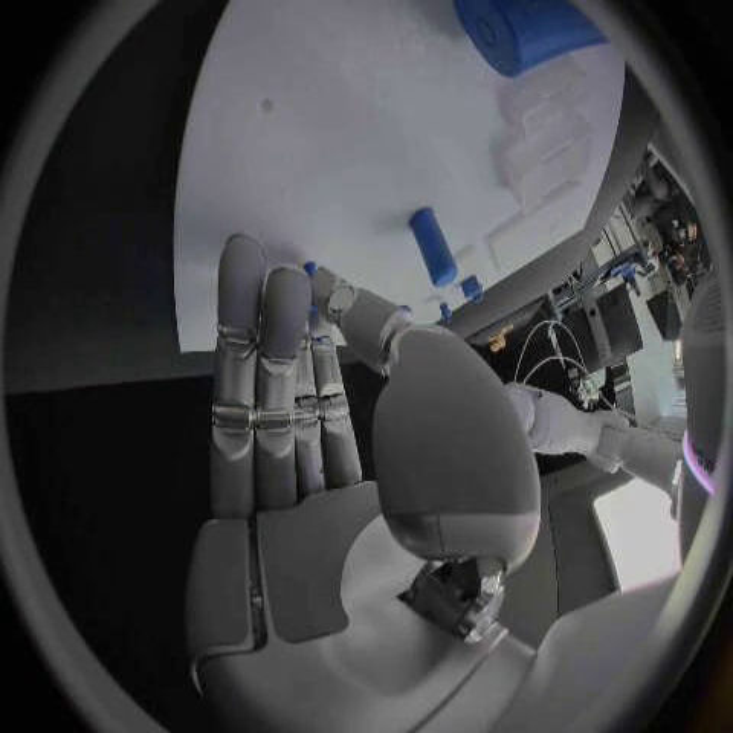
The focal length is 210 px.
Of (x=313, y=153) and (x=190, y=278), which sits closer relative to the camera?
(x=313, y=153)

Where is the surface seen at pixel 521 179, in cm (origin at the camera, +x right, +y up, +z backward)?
(12.3, 11.4, -10.3)

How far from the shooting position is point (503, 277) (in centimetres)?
27.8

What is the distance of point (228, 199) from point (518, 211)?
0.731 ft

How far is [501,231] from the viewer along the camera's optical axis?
0.161 metres

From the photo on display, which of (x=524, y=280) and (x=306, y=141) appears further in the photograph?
(x=524, y=280)

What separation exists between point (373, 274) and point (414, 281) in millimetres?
63

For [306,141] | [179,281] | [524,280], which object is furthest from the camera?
[524,280]

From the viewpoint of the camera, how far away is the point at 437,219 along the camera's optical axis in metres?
0.133

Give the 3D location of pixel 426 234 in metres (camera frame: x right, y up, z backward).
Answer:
(0.038, 0.060, -0.106)

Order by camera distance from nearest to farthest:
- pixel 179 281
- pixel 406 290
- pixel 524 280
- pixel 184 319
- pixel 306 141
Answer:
pixel 306 141 < pixel 179 281 < pixel 184 319 < pixel 406 290 < pixel 524 280

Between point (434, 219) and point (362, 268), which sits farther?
point (362, 268)

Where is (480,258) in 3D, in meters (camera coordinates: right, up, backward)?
(0.139, 0.099, -0.203)

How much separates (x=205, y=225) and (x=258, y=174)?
0.034 metres

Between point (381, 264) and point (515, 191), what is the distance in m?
0.127

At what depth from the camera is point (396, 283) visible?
0.201 meters

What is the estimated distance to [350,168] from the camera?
0.260ft

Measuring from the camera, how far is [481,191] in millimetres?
114

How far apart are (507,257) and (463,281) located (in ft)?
0.234

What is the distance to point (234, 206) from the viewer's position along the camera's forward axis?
0.073 meters

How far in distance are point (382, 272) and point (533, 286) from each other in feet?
1.567

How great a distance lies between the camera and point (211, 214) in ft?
0.229

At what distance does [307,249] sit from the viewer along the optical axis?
0.118 m
